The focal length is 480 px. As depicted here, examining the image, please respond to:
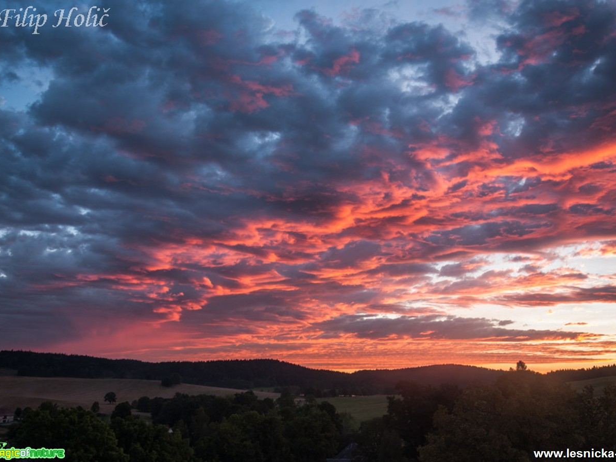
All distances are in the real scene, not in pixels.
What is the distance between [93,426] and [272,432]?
35.2 m

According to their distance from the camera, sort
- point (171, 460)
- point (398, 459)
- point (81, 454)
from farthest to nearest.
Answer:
point (398, 459), point (171, 460), point (81, 454)

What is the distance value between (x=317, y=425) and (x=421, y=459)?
41028 mm

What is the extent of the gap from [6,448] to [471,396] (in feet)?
124

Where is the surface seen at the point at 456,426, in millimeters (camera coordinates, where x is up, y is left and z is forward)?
(-14525, -11060, 35512)

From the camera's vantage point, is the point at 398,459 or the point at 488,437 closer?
the point at 488,437

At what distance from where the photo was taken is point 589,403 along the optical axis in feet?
114

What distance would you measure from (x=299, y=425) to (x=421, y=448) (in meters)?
45.9

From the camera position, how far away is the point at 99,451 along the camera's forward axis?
42.9m

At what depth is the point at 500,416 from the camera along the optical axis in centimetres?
3496

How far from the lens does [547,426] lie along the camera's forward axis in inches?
1289

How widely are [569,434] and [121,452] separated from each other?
3672 cm

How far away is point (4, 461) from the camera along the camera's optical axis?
37843 millimetres

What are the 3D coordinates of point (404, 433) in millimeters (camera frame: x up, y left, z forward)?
(-33147, -15756, 78380)

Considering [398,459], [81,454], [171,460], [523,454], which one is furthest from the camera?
[398,459]

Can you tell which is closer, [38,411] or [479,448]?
[479,448]

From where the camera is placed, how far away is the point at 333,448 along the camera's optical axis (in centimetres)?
7943

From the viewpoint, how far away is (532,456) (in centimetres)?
3274

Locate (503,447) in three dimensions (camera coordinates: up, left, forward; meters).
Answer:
(-14.64, -13.26, 32.30)

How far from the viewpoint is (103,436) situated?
1709 inches

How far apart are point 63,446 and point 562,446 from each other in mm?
39504

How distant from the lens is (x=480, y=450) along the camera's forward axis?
32.7m
